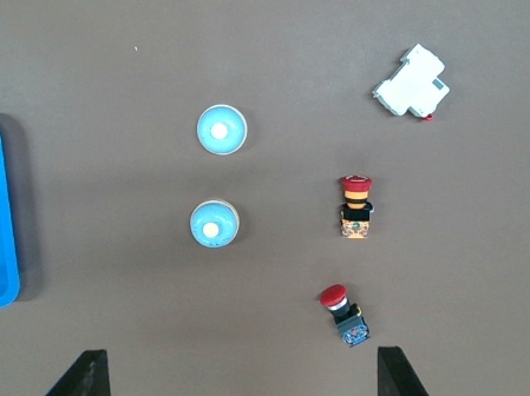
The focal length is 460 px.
### Compute the distance along the gripper's forward axis from the finger tips to the striped push-button at [357, 205].
[A] 102mm [B] 843mm [C] 207mm [D] 417mm
D

### To grab the striped push-button at [357, 205], do I steer left or right?
[A] right [B] left
A

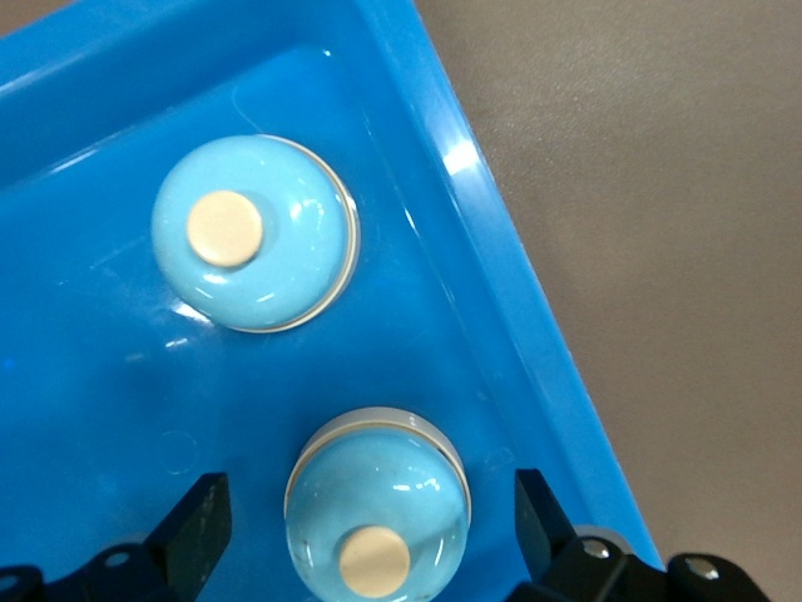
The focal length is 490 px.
### To grab the tray at [501, 276], do I steer left or right?
[A] right [B] left
A

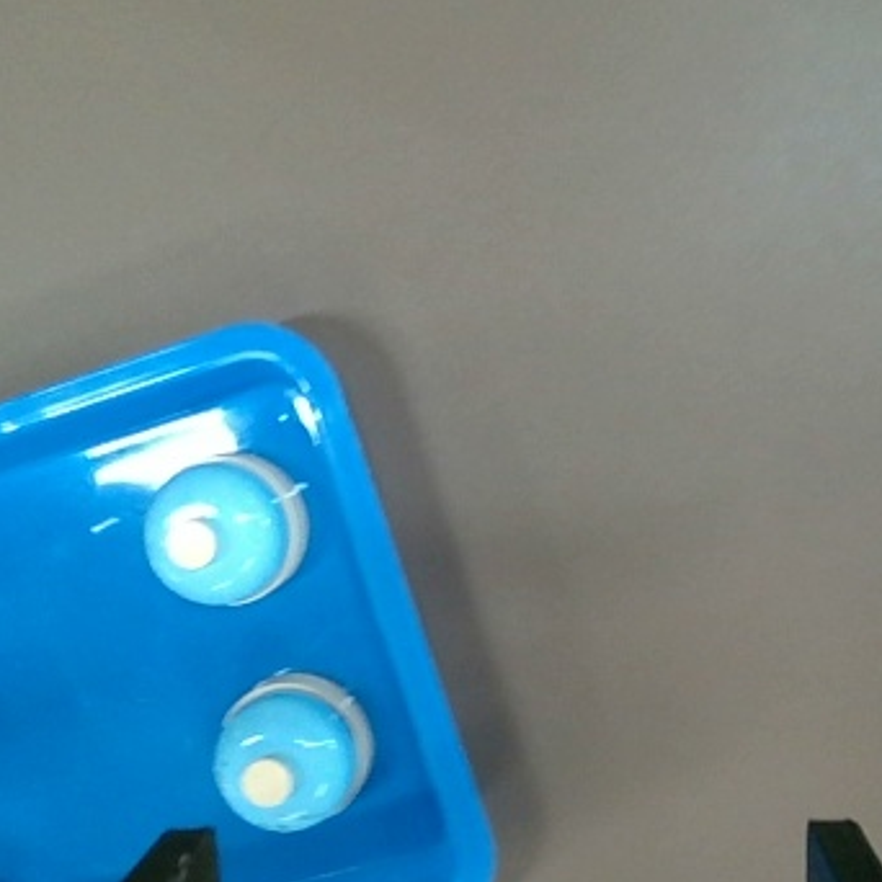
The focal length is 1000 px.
### To grab the tray at [9, 633], do I steer left or right?
[A] right [B] left
B

